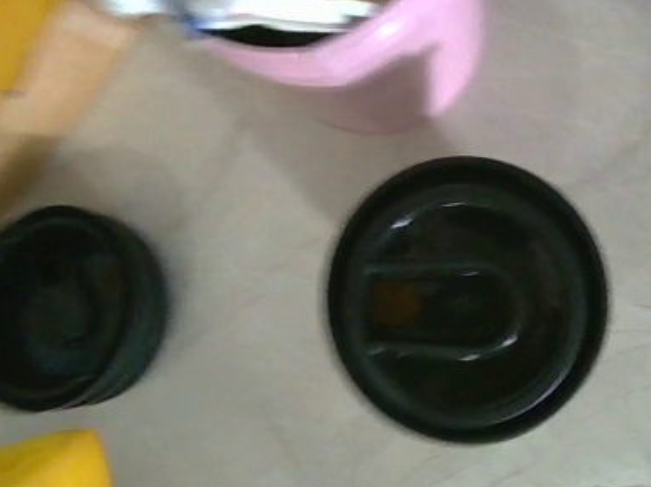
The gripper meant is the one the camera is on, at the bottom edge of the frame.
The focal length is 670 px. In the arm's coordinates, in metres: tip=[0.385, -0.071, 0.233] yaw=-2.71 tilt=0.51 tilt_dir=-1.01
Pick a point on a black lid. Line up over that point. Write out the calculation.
Black lid: at (469, 295)
Where the gripper would land: (439, 350)
Error right in the picture ≈ 0.009 m
Error up in the picture ≈ 0.017 m
Picture right, in the arm's axes = (cos(yaw), sin(yaw)) = (cos(-2.71), sin(-2.71)) = (-0.908, -0.418)
Picture up, in the arm's axes = (-sin(yaw), cos(yaw)) = (0.418, -0.908)
Move = error right × picture right + error up × picture up = 0.009 × (-0.908, -0.418) + 0.017 × (0.418, -0.908) = (-0.001, -0.019) m
Goal = tip + move = (0.385, -0.071) + (-0.001, -0.019) = (0.384, -0.090) m
Length of the move = √((-0.001)² + (-0.019)²) = 0.019 m
Lined up before the move (within 0.02 m)? 0.019 < 0.02, so yes
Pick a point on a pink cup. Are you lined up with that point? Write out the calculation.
Pink cup: at (389, 75)
Where the gripper would land: (439, 350)
Error right in the picture ≈ -0.015 m
Error up in the picture ≈ 0.086 m
Picture right, in the arm's axes = (cos(yaw), sin(yaw)) = (cos(-2.71), sin(-2.71)) = (-0.908, -0.418)
Picture up, in the arm's axes = (-sin(yaw), cos(yaw)) = (0.418, -0.908)
Move = error right × picture right + error up × picture up = -0.015 × (-0.908, -0.418) + 0.086 × (0.418, -0.908) = (0.050, -0.072) m
Goal = tip + move = (0.385, -0.071) + (0.050, -0.072) = (0.435, -0.143) m
Length of the move = √(0.050² + (-0.072)²) = 0.088 m
Lined up (within 0.02 m)? 0.088 ≥ 0.02, so no
